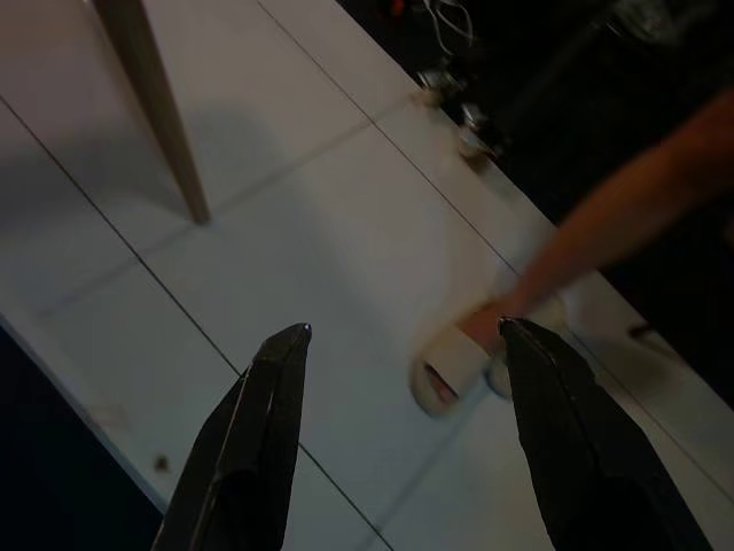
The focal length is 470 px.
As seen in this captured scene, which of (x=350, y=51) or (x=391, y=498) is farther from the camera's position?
(x=350, y=51)

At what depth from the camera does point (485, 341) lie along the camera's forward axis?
0.77 meters

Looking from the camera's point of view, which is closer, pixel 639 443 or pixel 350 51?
pixel 639 443

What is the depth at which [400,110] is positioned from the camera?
3.174 ft

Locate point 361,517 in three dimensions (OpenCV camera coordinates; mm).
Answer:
(-8, 355, 665)

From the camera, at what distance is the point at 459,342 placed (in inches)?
30.07

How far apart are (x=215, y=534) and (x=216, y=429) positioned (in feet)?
0.06

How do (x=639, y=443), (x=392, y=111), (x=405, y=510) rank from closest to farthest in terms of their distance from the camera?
1. (x=639, y=443)
2. (x=405, y=510)
3. (x=392, y=111)

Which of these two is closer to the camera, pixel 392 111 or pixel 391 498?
pixel 391 498

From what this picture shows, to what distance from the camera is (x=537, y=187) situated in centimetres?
105.7

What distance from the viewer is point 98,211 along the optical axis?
741 mm

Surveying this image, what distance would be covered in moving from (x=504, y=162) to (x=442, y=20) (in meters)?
0.39

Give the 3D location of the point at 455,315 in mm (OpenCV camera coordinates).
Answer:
(155, 79, 815)

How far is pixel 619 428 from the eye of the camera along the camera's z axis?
2.97 inches

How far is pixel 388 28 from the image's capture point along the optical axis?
1.05m

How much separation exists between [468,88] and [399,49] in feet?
0.58

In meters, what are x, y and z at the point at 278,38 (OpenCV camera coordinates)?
(-0.182, -0.470, 0.940)

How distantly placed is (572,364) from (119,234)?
0.78 m

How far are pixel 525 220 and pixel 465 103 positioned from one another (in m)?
0.27

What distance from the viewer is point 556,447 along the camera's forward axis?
3.26 inches

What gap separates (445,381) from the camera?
0.73 metres

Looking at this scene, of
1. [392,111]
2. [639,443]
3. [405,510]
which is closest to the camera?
[639,443]
